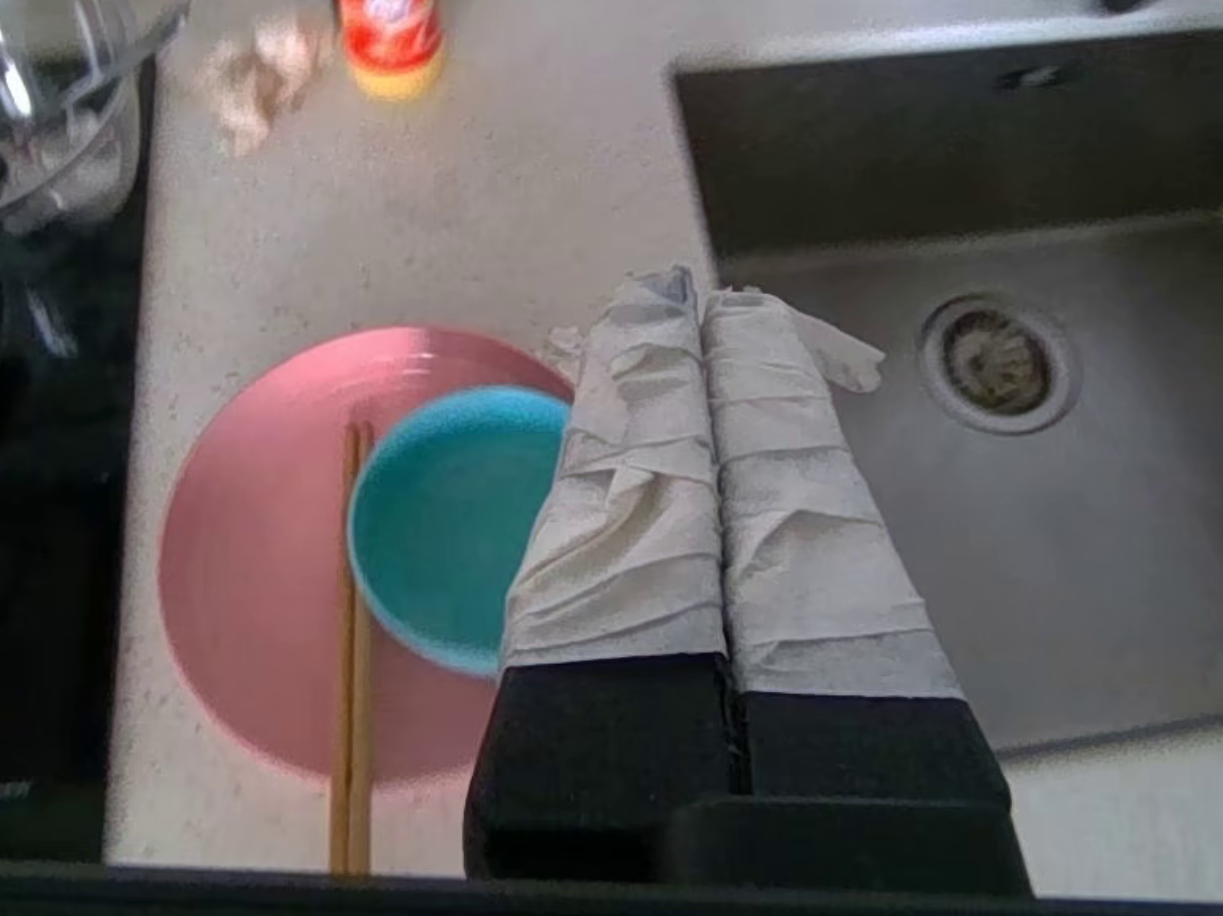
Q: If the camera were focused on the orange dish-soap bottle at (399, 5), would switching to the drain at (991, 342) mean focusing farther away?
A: Yes
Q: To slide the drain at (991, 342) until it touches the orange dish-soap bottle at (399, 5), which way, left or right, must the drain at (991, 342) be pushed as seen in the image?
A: Left
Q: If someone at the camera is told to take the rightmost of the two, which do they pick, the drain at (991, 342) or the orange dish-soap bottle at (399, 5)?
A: The drain
